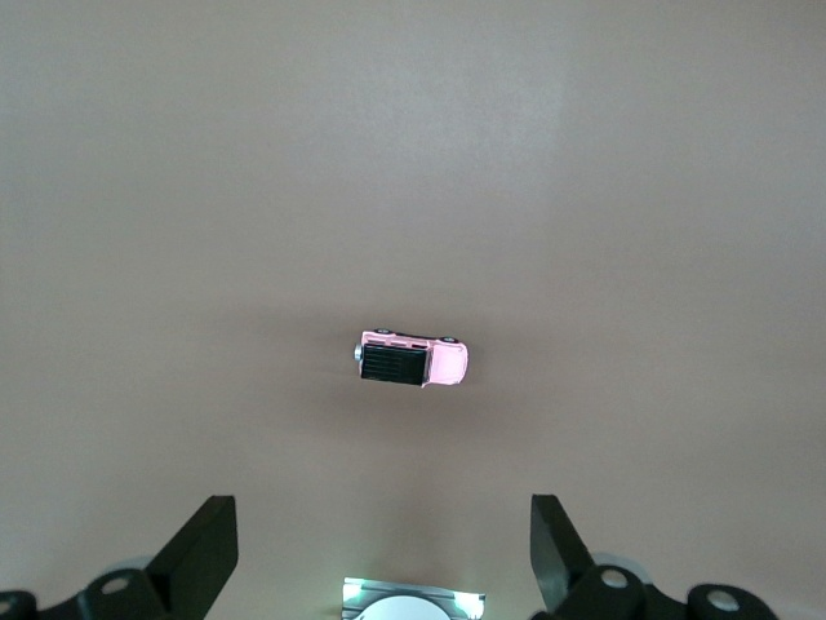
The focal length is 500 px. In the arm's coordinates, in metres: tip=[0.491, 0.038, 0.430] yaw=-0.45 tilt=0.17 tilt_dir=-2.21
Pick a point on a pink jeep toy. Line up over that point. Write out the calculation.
Pink jeep toy: pixel (413, 362)
Spot straight below the gripper: (419, 275)
Offset right in the image ≈ -0.007 m
Offset up in the image ≈ -0.090 m
Image right, in the arm's axes = (cos(yaw), sin(yaw)) = (cos(-0.45), sin(-0.45)) = (0.900, -0.435)
Image up, in the arm's axes = (-sin(yaw), cos(yaw)) = (0.435, 0.900)
Move = offset right × image right + offset up × image up = -0.007 × (0.900, -0.435) + (-0.090) × (0.435, 0.900) = (-0.045, -0.078) m
Goal = tip + move = (0.491, 0.038) + (-0.045, -0.078) = (0.446, -0.040) m
Length of the move = √((-0.045)² + (-0.078)²) = 0.090 m
Already lined up (within 0.02 m)? 0.090 ≥ 0.02, so no
